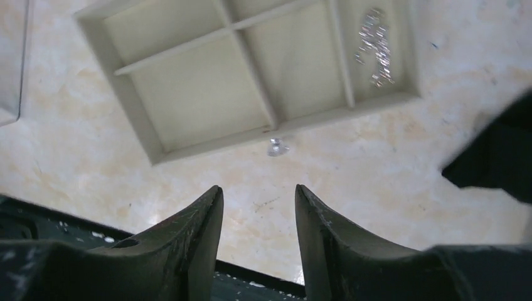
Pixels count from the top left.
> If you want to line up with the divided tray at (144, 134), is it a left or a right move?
The answer is left.
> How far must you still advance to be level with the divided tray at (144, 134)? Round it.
Looks like 10 centimeters.
